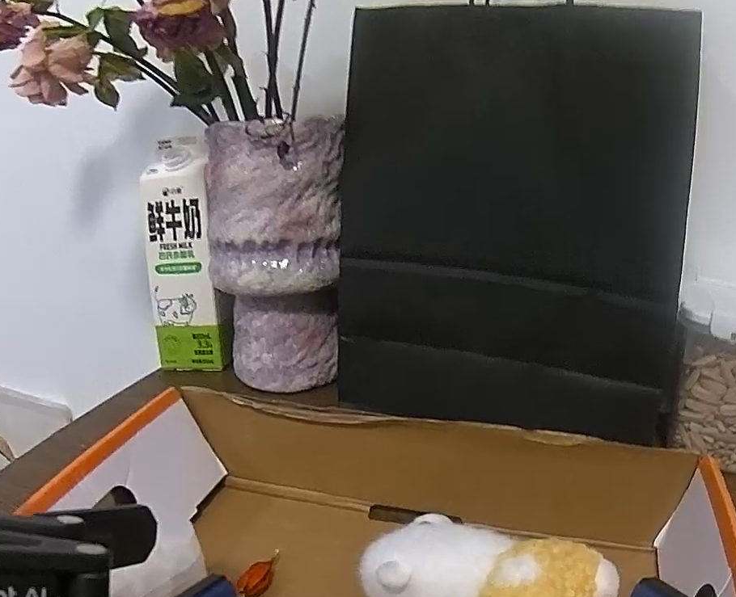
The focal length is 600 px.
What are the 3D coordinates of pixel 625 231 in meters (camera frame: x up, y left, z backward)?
(0.050, -0.167, -0.371)

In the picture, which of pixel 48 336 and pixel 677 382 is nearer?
pixel 677 382

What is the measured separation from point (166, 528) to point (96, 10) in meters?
0.464

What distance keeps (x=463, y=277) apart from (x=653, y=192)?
15.0cm

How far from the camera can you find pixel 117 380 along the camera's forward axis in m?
0.812

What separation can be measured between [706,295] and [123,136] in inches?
25.90

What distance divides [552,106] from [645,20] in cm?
8.9

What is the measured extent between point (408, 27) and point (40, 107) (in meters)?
0.608

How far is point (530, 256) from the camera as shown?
0.409 m

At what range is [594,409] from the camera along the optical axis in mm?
407

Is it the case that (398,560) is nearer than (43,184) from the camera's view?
Yes

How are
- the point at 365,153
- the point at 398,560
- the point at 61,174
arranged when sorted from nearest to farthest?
the point at 398,560 → the point at 365,153 → the point at 61,174

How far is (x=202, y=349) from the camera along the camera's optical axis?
0.589 meters

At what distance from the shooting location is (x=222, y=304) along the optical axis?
582 mm

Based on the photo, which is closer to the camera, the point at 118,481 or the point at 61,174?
the point at 118,481

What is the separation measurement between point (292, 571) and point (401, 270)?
0.236 m

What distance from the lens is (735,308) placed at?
1.224 feet

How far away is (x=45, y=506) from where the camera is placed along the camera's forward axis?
26.1cm

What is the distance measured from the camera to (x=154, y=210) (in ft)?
1.835

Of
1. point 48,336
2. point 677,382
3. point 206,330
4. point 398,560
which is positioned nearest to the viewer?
point 398,560

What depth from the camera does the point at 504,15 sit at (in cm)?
38.3

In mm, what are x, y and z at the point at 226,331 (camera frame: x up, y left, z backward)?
(-30, 141, -594)

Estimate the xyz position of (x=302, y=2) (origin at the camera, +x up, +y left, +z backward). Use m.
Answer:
(0.294, 0.070, -0.538)
